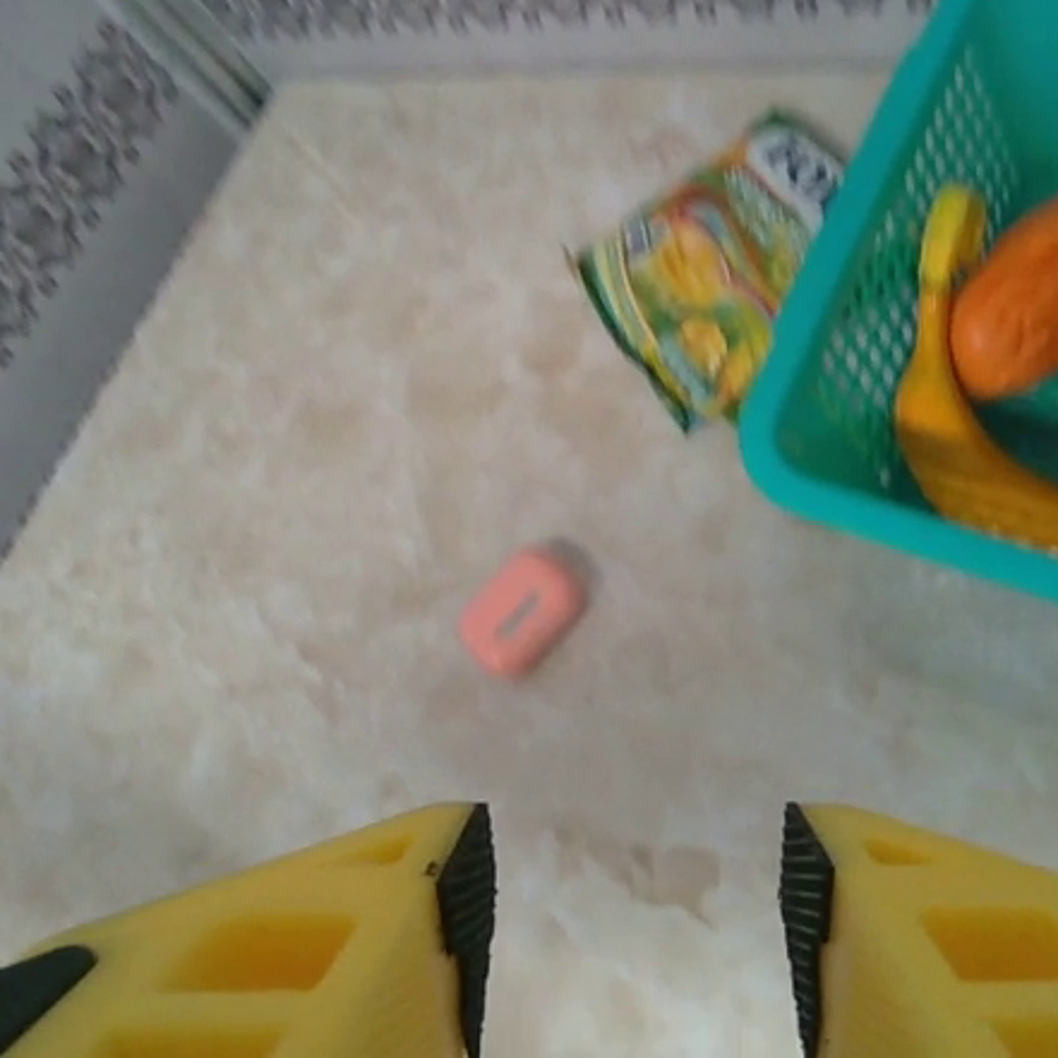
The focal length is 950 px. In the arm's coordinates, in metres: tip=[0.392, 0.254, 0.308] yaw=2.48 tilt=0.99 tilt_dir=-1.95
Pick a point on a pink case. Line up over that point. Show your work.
Pink case: pixel (524, 610)
Going straight down, the gripper lands at: (950, 944)
Error right in the image ≈ -0.165 m
Error up in the image ≈ 0.142 m
Image right, in the arm's axes = (cos(yaw), sin(yaw)) = (cos(2.48), sin(2.48)) = (-0.789, 0.614)
Image up, in the arm's axes = (-sin(yaw), cos(yaw)) = (-0.614, -0.789)
Move = error right × image right + error up × image up = -0.165 × (-0.789, 0.614) + 0.142 × (-0.614, -0.789) = (0.043, -0.213) m
Target = tip + move = (0.392, 0.254) + (0.043, -0.213) = (0.435, 0.041) m
Distance to move = √(0.043² + (-0.213)²) = 0.217 m
Lined up before moving (within 0.02 m)? 0.217 ≥ 0.02, so no
